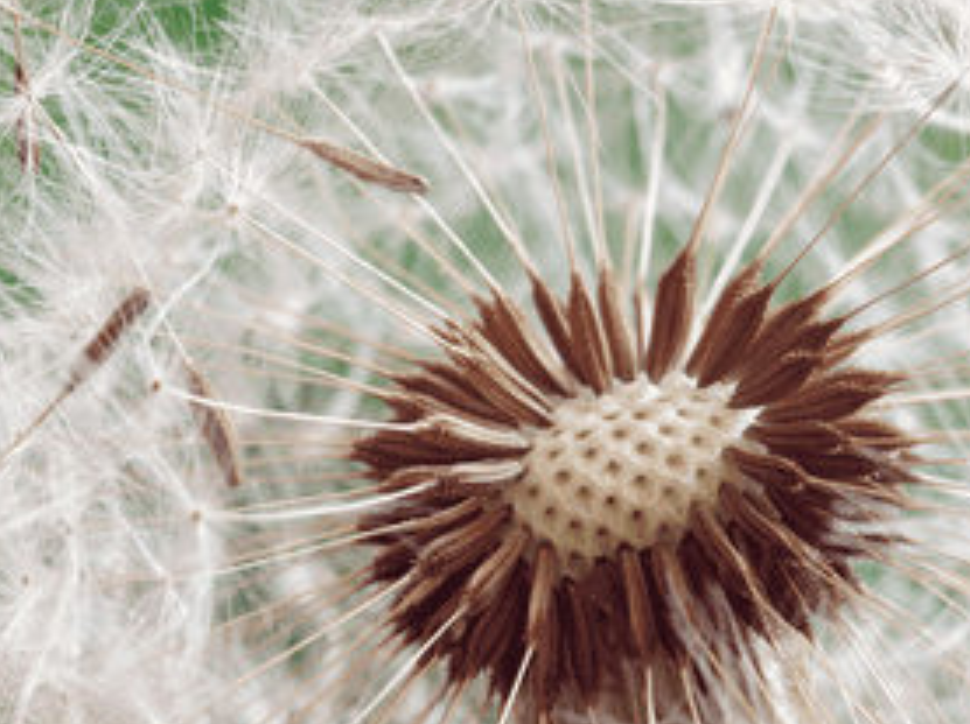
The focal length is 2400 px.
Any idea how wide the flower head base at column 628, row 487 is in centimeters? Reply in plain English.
1.5 cm or so.
